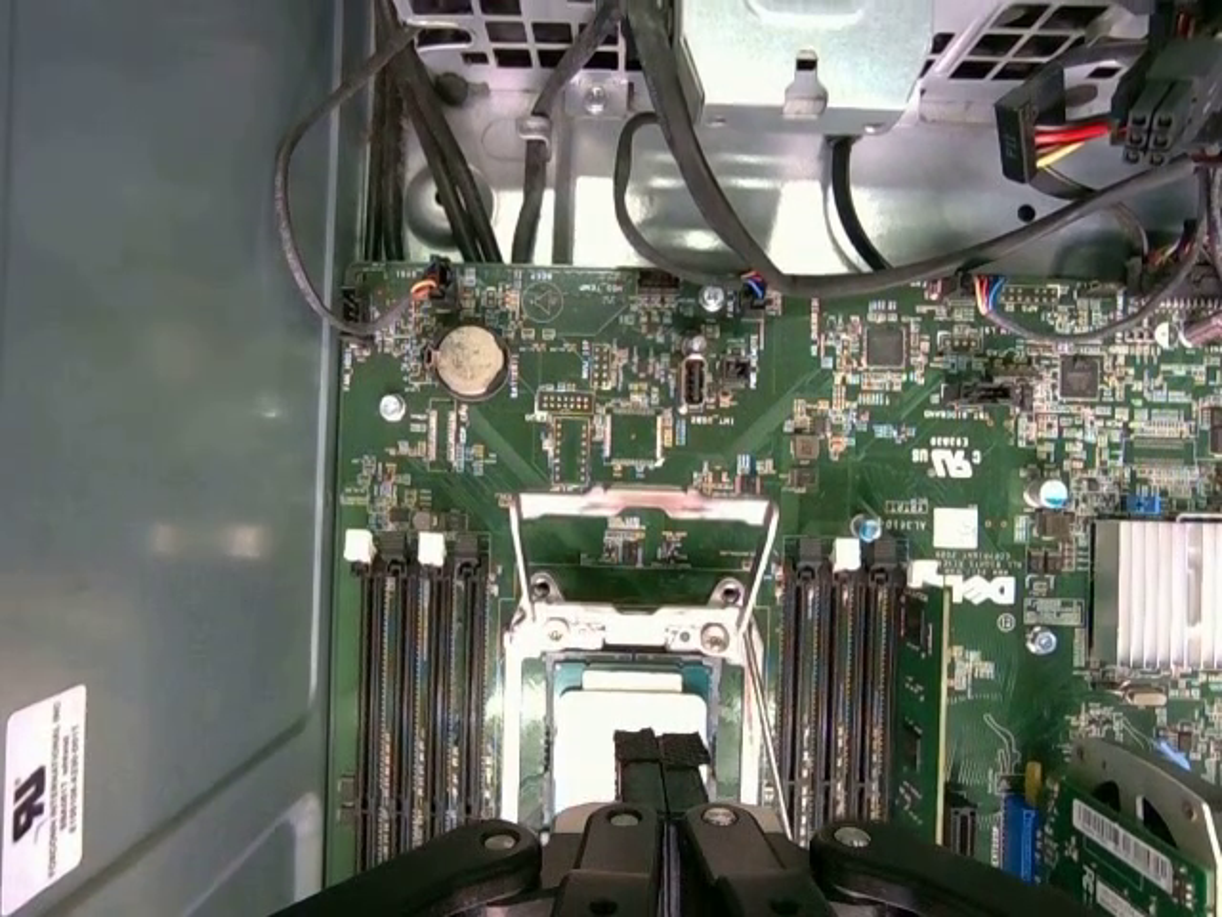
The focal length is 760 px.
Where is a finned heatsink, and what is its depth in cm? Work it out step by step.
Location: (1156, 568)
Opposite edges: (1157, 522), (1157, 667)
Span in pixels = 667 - 522 = 145 px
Real span ≈ 4.1 cm
Depth = focal length * real span / span in pixels = 760 * 4.1 / 145 = 21.5 cm
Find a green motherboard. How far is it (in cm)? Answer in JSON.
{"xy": [930, 469], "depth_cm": 22.3}
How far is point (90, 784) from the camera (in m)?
0.13
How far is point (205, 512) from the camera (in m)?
0.16
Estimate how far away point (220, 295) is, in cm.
16.4
